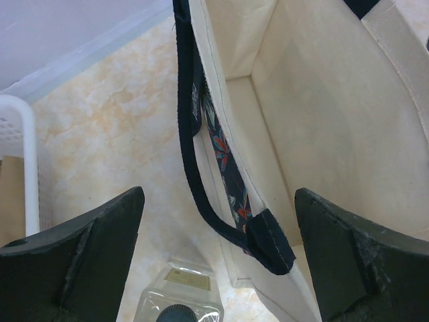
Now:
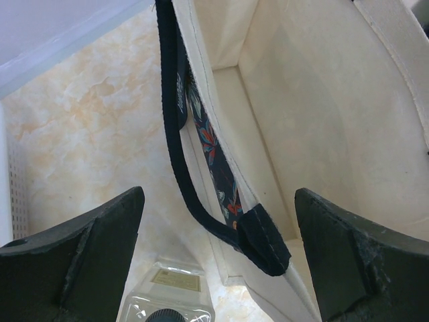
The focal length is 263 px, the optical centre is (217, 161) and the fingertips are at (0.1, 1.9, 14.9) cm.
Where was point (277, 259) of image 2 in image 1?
[282, 259]
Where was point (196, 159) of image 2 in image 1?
[209, 166]
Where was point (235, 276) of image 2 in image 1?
[244, 278]
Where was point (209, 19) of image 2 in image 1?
[224, 33]
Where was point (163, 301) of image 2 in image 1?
[175, 297]
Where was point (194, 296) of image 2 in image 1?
[204, 294]
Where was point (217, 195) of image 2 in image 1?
[228, 200]
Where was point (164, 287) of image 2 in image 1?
[176, 285]
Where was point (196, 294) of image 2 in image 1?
[206, 293]
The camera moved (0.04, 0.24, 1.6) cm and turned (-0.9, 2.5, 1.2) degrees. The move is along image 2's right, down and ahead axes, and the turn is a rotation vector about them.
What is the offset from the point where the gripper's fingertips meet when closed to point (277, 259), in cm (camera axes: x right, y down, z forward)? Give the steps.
Match in image 1: (282, 259)
Lens distortion: small
Corrected for the turn = (282, 259) rotated by (0.9, -2.5, -1.2) degrees = (272, 252)
Disparity in y = 252 − 259 = -7 px, too small to triangulate
Depth ≈ 13.0 cm
Right of the camera = (x − centre x) × depth ÷ focal length = (277 − 217) × 13.0 ÷ 263 = 3.0 cm
Down from the camera = (y − centre y) × depth ÷ focal length = (259 − 161) × 13.0 ÷ 263 = 4.8 cm
From the fingertips = (right, down, depth) − fingertips = (3.0, 4.8, 13.0) − (0.1, 1.9, 14.9) = (2.9, 2.9, -1.9) cm
Between the fingers? maybe
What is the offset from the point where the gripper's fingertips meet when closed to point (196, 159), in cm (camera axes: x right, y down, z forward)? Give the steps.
Match in image 1: (209, 166)
Lens distortion: small
Corrected for the turn = (209, 166) rotated by (0.9, -2.5, -1.2) degrees = (198, 162)
Disparity in y = 162 − 159 = 3 px, too small to triangulate
Depth ≈ 38.6 cm
Right of the camera = (x − centre x) × depth ÷ focal length = (196 − 217) × 38.6 ÷ 263 = -3.1 cm
Down from the camera = (y − centre y) × depth ÷ focal length = (159 − 161) × 38.6 ÷ 263 = -0.3 cm
From the fingertips = (right, down, depth) − fingertips = (-3.1, -0.3, 38.6) − (0.1, 1.9, 14.9) = (-3.2, -2.2, 23.7) cm
Between the fingers? no
